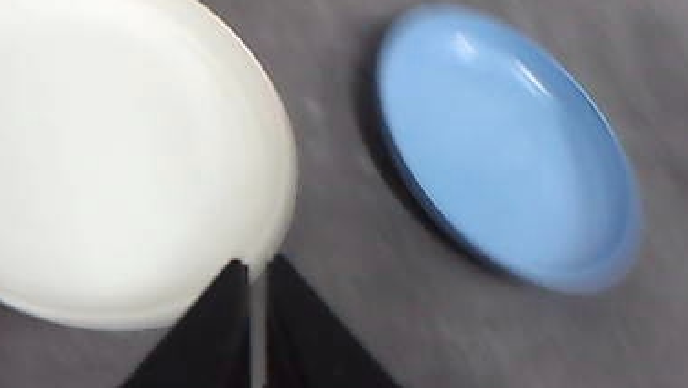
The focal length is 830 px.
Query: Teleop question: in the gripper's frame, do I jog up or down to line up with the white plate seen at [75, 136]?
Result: Go down.
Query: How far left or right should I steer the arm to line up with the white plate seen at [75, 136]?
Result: 9.0 cm left, approximately.
